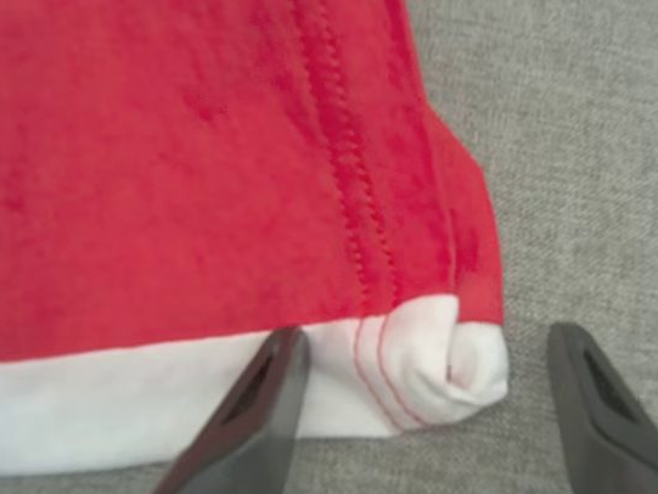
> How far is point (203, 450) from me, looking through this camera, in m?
0.078
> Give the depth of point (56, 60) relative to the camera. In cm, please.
11.1
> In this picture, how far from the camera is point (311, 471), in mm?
93
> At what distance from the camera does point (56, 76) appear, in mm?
110
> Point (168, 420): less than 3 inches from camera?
no
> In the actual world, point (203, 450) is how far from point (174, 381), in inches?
0.8
